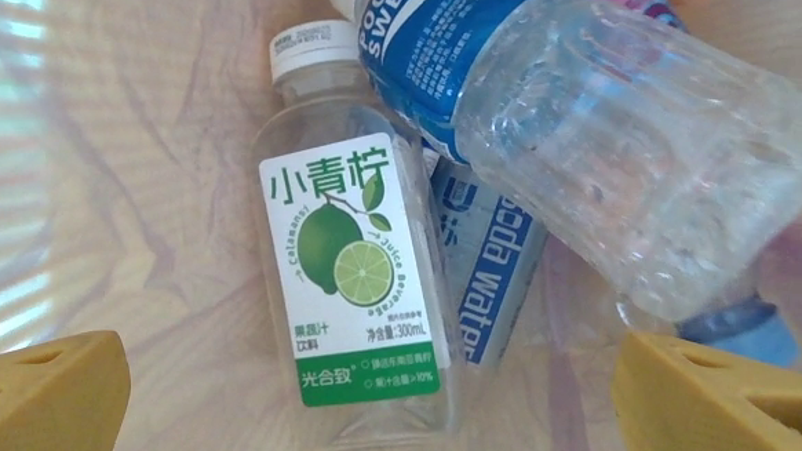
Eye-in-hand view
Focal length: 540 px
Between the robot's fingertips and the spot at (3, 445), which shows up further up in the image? The robot's fingertips are further up in the image.
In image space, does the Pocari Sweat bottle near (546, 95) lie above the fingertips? Yes.
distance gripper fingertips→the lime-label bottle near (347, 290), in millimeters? 104 mm, roughly.
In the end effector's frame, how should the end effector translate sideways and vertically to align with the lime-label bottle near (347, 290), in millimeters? Move the gripper 8 mm left and 58 mm down.
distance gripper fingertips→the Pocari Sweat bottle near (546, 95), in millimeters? 83 mm, roughly.
